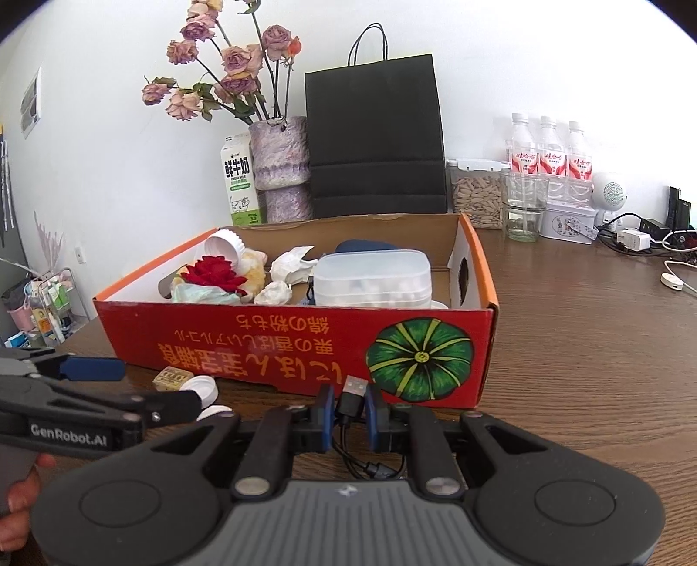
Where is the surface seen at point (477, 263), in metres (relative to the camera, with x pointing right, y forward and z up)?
(0.088, 0.210, 0.035)

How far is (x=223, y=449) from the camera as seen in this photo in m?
0.071

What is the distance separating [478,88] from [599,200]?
324 millimetres

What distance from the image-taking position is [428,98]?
0.442 metres

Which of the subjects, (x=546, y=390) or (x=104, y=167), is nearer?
(x=546, y=390)

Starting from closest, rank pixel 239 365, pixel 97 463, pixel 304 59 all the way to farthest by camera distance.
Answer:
pixel 97 463
pixel 239 365
pixel 304 59

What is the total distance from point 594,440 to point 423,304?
0.444ft

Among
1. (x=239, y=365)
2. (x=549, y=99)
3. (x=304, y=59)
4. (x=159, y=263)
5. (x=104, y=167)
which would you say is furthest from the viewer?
(x=104, y=167)

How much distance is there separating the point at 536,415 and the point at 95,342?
0.457 meters

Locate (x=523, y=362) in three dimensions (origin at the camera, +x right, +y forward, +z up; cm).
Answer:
(12.9, 21.4, -3.6)

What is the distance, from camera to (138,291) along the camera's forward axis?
0.281 metres

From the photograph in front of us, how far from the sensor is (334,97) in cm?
50.0

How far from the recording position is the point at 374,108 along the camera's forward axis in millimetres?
489

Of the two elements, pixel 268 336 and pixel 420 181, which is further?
pixel 420 181

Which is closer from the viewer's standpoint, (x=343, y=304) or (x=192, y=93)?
(x=343, y=304)

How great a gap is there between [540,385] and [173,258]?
38.2 centimetres

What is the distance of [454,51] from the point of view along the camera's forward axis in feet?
1.505

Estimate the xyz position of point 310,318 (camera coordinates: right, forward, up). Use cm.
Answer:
(-2.1, 17.3, -0.2)

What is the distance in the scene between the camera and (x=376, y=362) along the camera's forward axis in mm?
178

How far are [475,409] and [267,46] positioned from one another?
2.029 feet

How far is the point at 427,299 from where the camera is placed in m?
0.170

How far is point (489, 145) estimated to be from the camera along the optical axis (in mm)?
540

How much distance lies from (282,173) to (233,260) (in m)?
0.379
